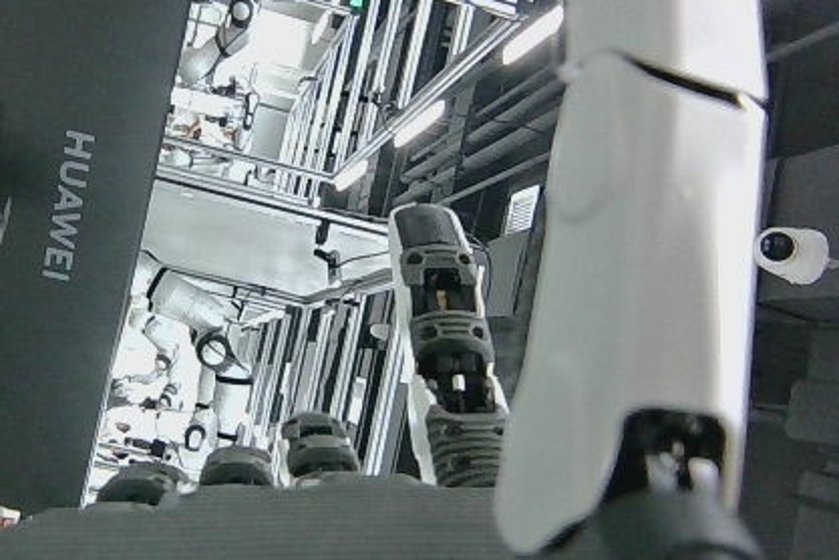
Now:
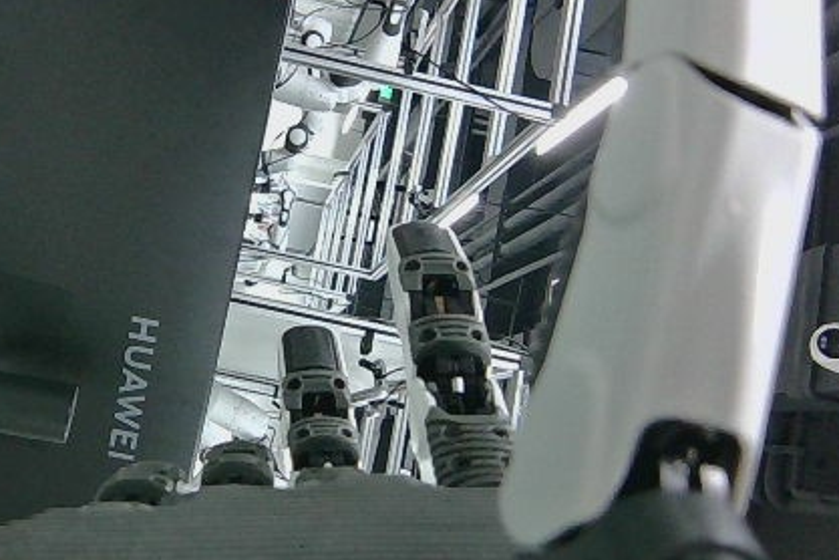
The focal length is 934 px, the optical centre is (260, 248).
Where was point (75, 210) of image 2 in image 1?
[10, 18]
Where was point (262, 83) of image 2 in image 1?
out of view
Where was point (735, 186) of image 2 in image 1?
moved
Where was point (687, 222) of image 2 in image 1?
moved
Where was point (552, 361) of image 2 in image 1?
on the gripper
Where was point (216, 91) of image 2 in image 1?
out of view
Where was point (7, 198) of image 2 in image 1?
out of view
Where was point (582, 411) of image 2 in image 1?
on the gripper
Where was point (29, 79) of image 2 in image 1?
out of view
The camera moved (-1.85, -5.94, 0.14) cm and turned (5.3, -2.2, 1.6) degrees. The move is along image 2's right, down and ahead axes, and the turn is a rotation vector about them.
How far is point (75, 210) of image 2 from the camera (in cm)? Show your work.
Match in image 1: (10, 18)
Lens distortion: small
Corrected for the turn = (10, 18) rotated by (-5.3, 2.2, -1.6) degrees = (47, 116)
Disparity in y = 116 - 210 = -94 px
Pixels from centre = 116 - 248 = -132 px
Depth = (focal length · move down - pixels from centre · move ahead) / disparity = (934 · (-5.94) - (-132) · 0.14) / (-94) = (-5547.96 - (-18.48)) / (-94) = -5529.48 / (-94) = 58.8 cm
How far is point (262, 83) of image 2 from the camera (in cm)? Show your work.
Match in image 1: out of view, so can't triangulate
Estimated depth ≈ 55.3 cm
